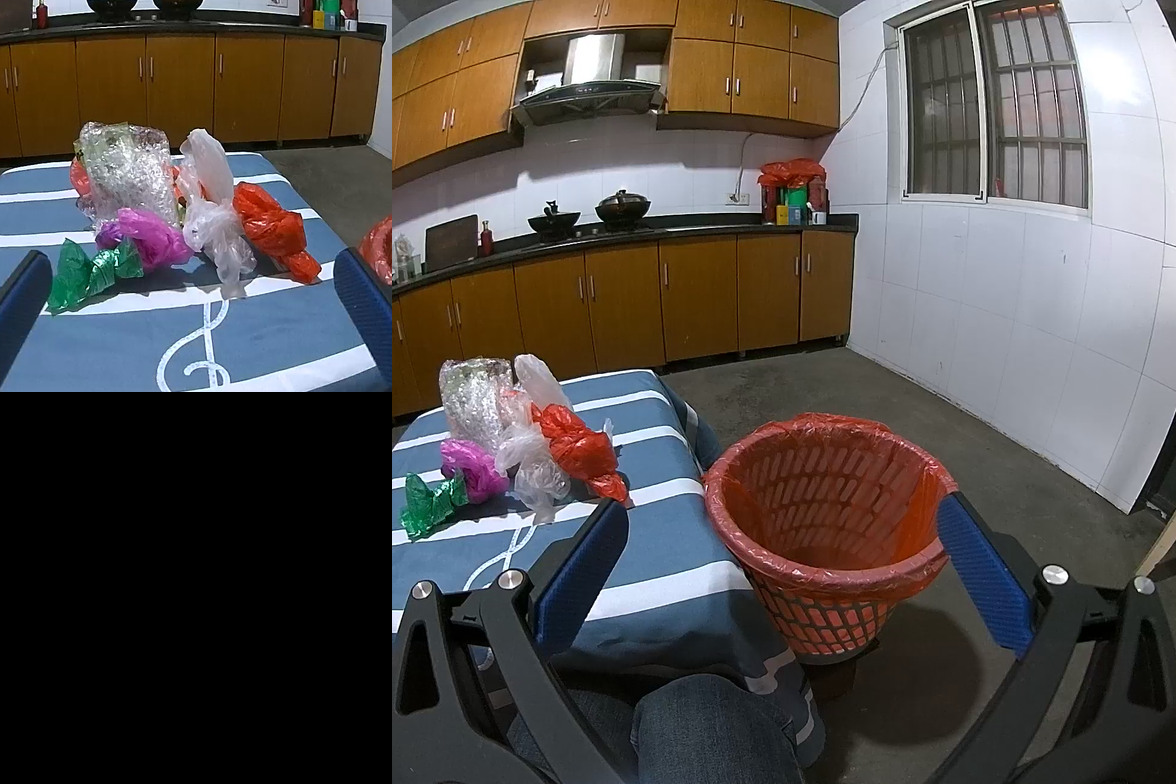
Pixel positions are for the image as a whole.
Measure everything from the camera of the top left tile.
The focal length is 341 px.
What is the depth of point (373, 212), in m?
1.418
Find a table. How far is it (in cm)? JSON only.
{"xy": [109, 358], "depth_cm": 26.2}
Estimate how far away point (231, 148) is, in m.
2.085
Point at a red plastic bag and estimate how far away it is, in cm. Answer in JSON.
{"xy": [272, 228], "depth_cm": 36.2}
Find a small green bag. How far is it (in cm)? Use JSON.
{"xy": [92, 274], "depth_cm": 32.9}
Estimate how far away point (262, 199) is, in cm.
37.7
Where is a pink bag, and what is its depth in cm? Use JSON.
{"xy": [153, 235], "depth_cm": 34.7}
